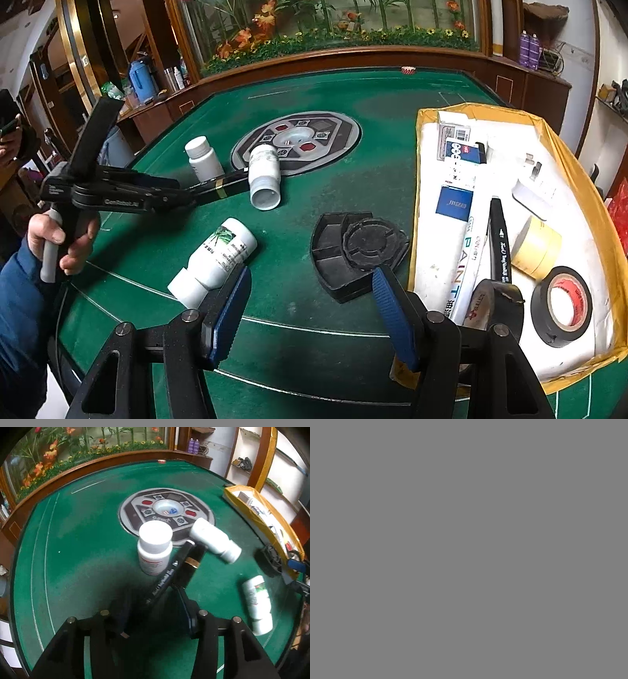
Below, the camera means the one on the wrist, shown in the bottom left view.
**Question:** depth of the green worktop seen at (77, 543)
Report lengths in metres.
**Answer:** 0.153

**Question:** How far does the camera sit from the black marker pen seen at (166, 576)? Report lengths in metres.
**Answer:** 0.119

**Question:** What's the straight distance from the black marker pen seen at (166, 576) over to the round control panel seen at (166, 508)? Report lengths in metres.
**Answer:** 0.135

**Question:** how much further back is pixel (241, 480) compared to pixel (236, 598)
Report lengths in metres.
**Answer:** 0.675

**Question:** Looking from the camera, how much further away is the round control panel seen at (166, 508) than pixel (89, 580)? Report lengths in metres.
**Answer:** 0.076

